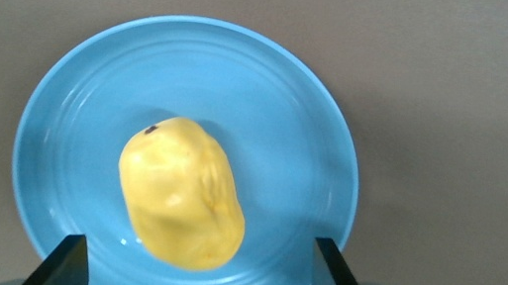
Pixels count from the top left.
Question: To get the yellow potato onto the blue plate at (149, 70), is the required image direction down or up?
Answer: up

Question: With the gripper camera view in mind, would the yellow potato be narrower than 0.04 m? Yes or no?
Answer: No.

